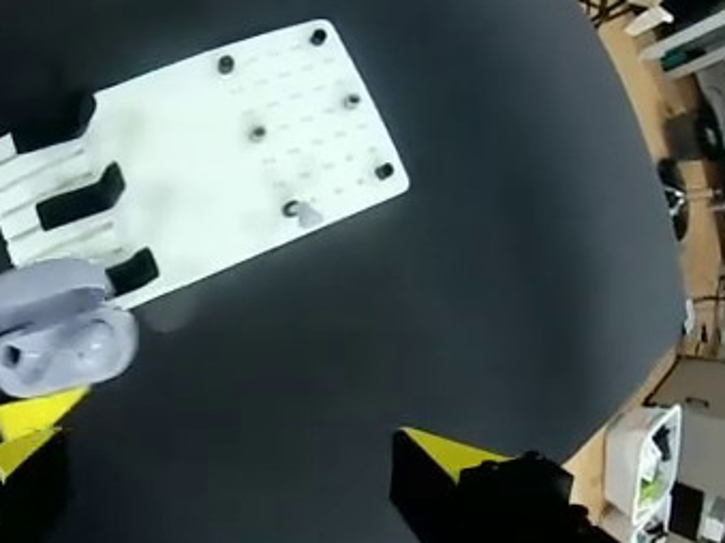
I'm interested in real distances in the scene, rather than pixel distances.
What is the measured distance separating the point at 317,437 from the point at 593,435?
0.325 m

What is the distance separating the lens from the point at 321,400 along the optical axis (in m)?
0.330

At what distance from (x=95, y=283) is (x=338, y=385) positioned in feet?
0.805

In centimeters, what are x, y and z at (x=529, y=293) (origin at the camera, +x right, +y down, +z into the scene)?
(15.6, 2.0, 40.0)

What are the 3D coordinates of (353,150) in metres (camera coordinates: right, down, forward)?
(-0.004, -0.092, 0.338)

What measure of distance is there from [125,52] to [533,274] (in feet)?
1.293

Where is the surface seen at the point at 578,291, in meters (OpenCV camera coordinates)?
(0.224, 0.019, 0.426)

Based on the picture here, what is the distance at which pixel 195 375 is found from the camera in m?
0.297

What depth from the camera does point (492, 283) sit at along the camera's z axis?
38.6cm

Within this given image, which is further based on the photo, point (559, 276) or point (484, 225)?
point (559, 276)

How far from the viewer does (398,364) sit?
0.352 m

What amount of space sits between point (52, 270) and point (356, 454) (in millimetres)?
287

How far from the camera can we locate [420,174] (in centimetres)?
36.2

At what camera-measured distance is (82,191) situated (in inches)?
9.67

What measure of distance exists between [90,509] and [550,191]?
489mm

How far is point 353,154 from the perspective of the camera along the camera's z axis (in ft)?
1.107

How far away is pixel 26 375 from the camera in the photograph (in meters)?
0.112

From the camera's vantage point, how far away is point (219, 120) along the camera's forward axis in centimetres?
30.1

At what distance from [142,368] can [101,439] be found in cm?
6.4

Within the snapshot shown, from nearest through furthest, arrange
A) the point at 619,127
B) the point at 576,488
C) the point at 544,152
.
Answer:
the point at 544,152 < the point at 619,127 < the point at 576,488

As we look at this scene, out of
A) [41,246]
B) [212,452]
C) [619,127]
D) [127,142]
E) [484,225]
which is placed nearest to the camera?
[41,246]

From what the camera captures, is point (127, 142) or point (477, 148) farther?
point (477, 148)

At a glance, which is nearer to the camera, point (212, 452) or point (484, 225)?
point (212, 452)
